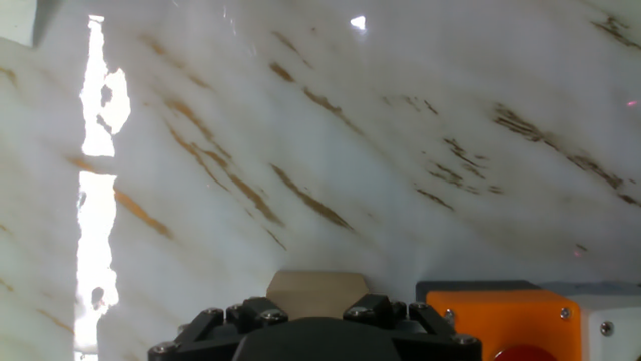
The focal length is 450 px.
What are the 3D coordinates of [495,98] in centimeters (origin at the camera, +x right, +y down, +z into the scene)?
(11.9, -5.4, 31.6)

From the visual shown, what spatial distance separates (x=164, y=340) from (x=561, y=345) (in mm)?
247

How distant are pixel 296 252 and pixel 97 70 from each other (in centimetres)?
18.7

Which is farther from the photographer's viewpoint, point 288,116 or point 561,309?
point 288,116

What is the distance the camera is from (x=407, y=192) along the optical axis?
314mm

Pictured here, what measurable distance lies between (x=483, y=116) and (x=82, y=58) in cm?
28.1

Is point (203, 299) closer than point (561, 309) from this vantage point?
No

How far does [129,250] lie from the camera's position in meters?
0.31

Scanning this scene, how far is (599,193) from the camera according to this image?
0.31m

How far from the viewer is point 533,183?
314 mm

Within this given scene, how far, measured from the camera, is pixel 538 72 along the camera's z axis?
0.32m

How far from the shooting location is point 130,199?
31.4 centimetres

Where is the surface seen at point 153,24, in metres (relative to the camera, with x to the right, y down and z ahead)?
(-0.118, -0.106, 0.317)

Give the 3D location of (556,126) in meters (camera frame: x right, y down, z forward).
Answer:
(0.161, -0.034, 0.315)

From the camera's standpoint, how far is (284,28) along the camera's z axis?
31.7 cm

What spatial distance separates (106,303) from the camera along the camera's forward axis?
12.28 inches

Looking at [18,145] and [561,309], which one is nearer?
[561,309]

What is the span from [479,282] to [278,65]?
203 mm

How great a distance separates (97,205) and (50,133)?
0.195 ft

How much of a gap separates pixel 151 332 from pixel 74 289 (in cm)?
6.1

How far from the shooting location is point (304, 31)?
12.49 inches
